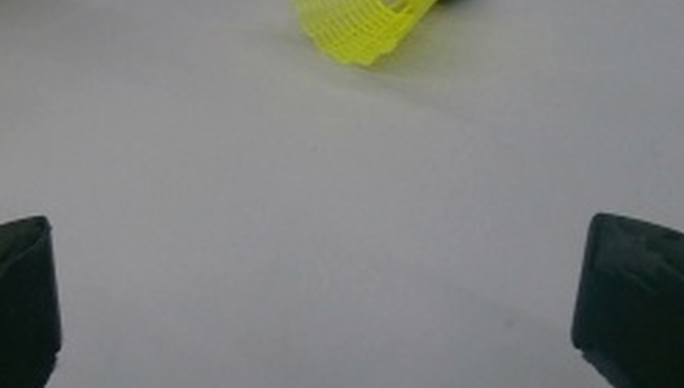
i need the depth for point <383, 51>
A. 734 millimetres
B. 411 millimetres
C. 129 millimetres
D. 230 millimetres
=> D
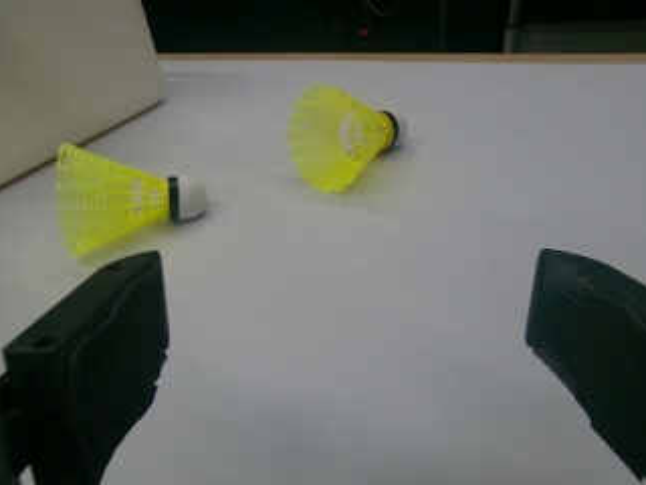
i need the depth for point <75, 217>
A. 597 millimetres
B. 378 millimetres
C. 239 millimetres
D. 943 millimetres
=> C
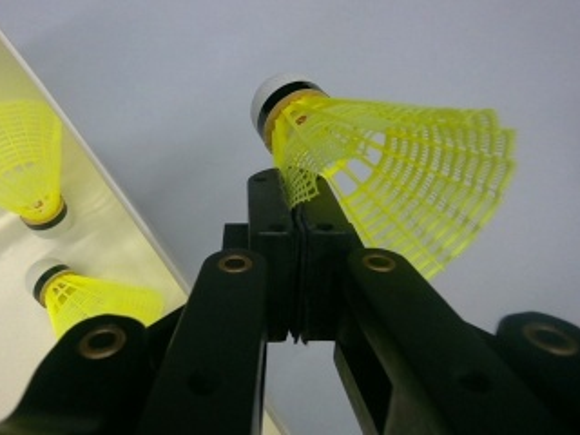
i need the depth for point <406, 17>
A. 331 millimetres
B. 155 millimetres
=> A
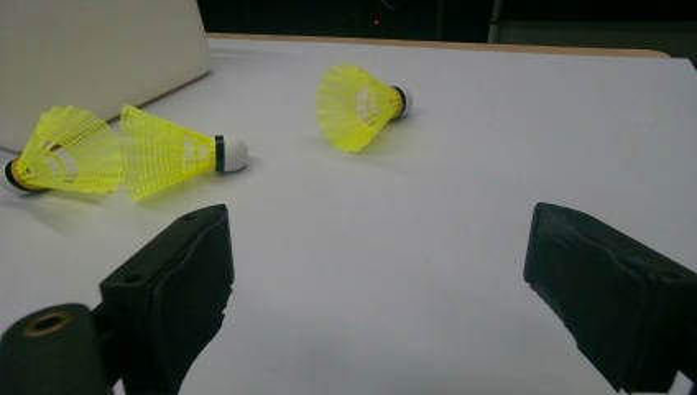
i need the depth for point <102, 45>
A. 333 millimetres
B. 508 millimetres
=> A
